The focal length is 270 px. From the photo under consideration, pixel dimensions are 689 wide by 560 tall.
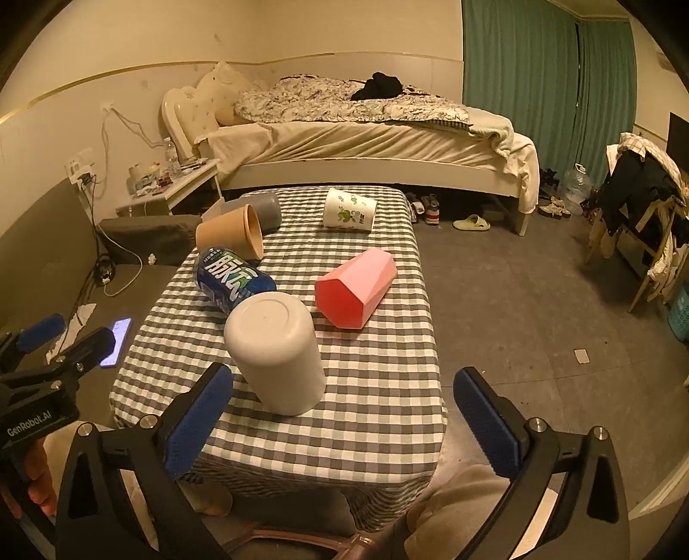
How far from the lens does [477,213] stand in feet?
4.757

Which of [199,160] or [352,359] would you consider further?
[199,160]

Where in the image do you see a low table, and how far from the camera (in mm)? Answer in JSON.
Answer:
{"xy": [388, 414], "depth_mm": 218}

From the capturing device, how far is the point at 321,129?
3.697 feet

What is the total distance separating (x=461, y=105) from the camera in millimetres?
1319

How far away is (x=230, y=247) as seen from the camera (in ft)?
1.121

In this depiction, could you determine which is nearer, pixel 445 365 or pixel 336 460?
pixel 336 460

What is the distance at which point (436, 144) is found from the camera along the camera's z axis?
43.30 inches

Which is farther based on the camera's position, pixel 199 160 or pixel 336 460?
pixel 199 160

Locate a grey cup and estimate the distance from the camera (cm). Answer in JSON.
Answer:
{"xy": [259, 211], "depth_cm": 41.7}

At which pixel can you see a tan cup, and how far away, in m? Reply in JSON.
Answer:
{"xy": [231, 235], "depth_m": 0.338}

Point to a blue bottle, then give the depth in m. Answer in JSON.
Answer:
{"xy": [233, 280], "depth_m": 0.265}

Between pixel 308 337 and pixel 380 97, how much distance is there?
1829 millimetres

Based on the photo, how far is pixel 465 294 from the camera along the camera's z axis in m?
1.010

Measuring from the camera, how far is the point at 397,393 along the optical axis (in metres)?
0.233

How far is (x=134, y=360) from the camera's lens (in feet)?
0.839

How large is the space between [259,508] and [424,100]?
2.131 meters

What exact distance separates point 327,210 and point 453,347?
2.176ft

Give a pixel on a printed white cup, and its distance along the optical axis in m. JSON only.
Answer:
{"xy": [349, 211], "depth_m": 0.405}

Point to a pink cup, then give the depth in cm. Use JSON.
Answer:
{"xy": [355, 289], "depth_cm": 25.6}

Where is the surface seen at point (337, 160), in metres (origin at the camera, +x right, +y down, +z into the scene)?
(-0.032, -0.638, 1.199)

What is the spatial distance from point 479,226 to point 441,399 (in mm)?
1404

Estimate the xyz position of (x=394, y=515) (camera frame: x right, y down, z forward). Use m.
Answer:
(0.062, 0.276, 0.234)
